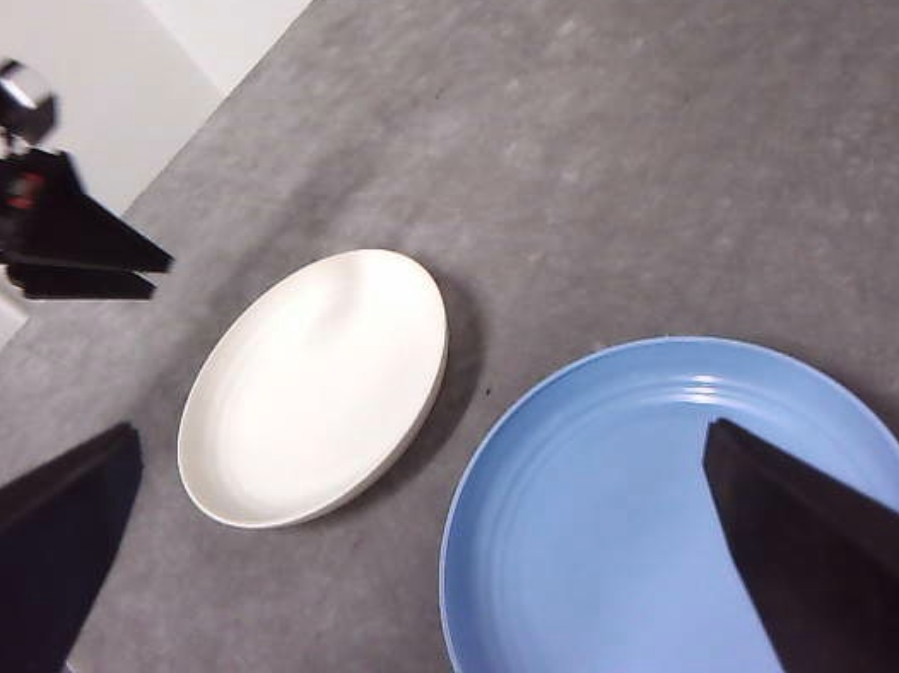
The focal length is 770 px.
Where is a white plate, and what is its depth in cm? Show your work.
Position in the image: (315, 390)
Opposite edges: (199, 506), (429, 275)
Apparent size = √((429 - 199)² + (506 - 275)²) = 326 px
Real size ≈ 19.4 cm
Distance from the camera = focal length × real size / apparent size = 770 × 19.4 / 326 = 45.8 cm
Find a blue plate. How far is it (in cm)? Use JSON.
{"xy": [585, 561], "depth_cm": 34.3}
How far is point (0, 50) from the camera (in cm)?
126.3
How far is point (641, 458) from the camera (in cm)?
36.0
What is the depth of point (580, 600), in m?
0.335
